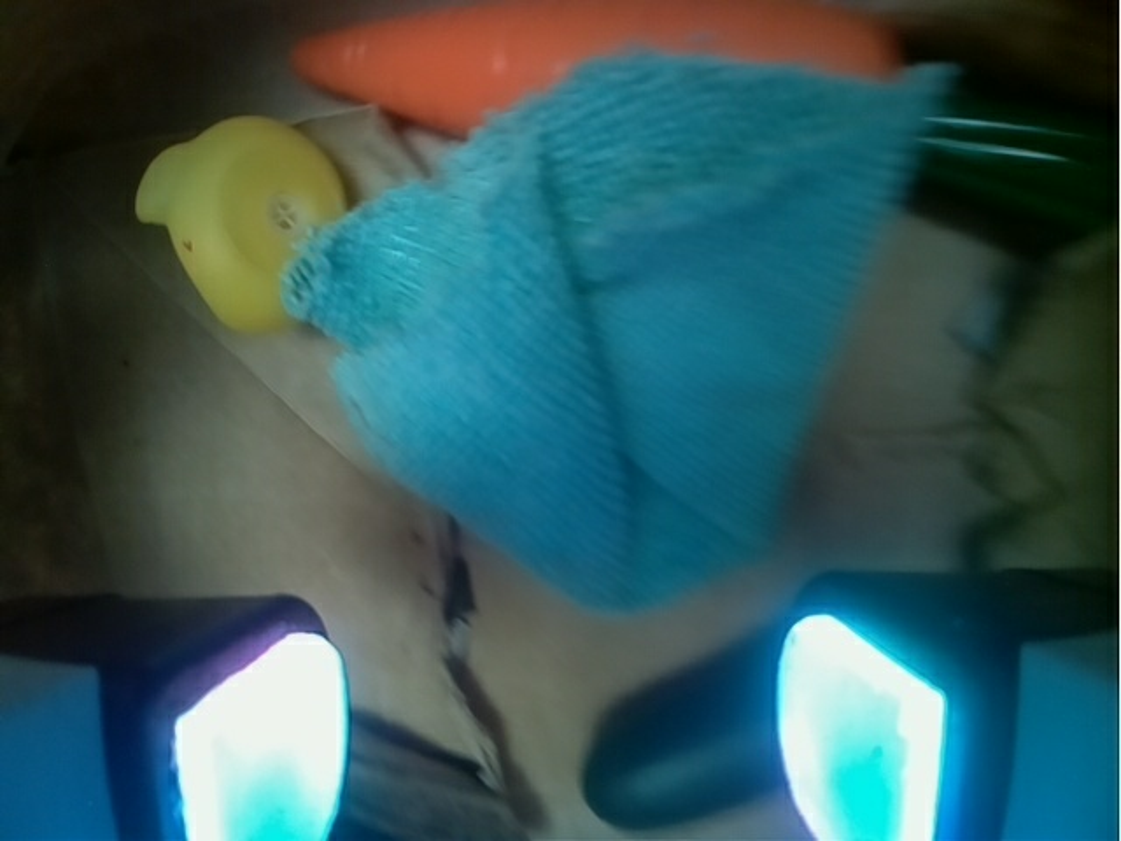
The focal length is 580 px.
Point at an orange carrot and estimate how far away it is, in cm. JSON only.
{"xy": [524, 62], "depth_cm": 8.1}
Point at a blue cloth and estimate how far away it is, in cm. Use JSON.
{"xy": [613, 314], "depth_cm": 9.0}
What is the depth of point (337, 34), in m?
0.09
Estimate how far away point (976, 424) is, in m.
0.10
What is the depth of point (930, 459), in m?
0.10
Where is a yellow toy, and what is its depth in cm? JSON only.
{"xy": [247, 209], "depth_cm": 8.3}
